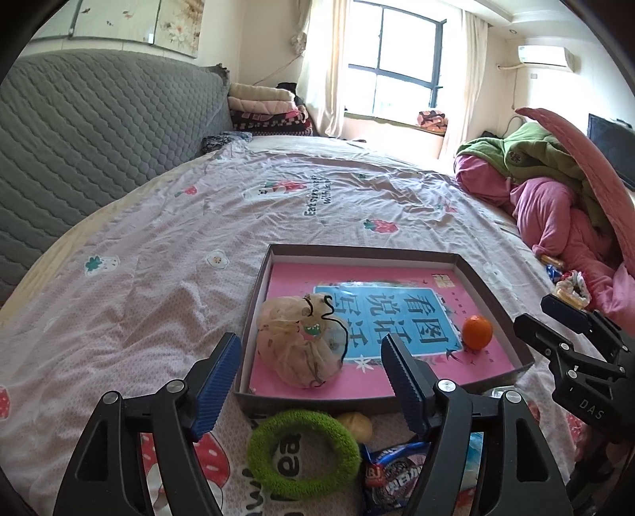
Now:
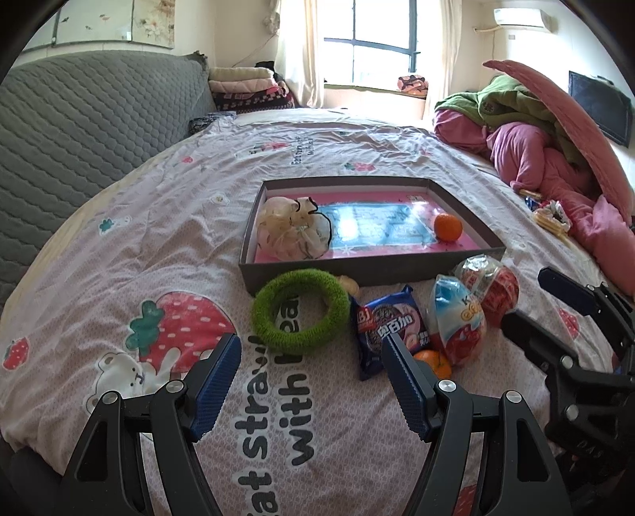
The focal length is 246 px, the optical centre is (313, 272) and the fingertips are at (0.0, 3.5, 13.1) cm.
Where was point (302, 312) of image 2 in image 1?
[304, 448]
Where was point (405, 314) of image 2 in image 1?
[419, 464]
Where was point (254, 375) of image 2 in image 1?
[248, 511]
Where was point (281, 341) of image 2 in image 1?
[279, 489]
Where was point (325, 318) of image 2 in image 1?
[330, 472]
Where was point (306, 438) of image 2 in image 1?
out of view
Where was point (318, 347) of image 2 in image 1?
[319, 496]
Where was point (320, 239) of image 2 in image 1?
[332, 357]
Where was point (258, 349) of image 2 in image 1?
[253, 483]
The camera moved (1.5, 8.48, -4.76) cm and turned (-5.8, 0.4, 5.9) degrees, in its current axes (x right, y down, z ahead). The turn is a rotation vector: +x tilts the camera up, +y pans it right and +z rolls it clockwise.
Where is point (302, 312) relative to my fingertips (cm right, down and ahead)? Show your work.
Same point in image 1: (304, 448)
Lens distortion: too large to triangulate
Depth by eye ≈ 21.6 cm
Right of the camera = (x - centre x) * depth / focal length = (302 - 313) * 21.6 / 246 = -1.0 cm
Down from the camera = (y - centre y) * depth / focal length = (312 - 272) * 21.6 / 246 = 3.5 cm
Offset = (right, down, depth) - fingertips = (-1.0, 3.5, 21.6) - (0.0, 3.5, 13.1) = (-1.0, 0.0, 8.5) cm
If I closed now, would that point be between the fingertips? no
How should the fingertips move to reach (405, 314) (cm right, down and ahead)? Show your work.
Same point in image 1: (419, 464)
Lens distortion: too large to triangulate
Depth by eye ≈ 18.7 cm
Right of the camera ≈ 7.5 cm
Down from the camera ≈ 3.4 cm
Offset = (right, down, depth) - fingertips = (7.5, 3.4, 18.7) - (0.0, 3.5, 13.1) = (7.5, -0.1, 5.6) cm
If I closed now, would that point be between the fingertips? no
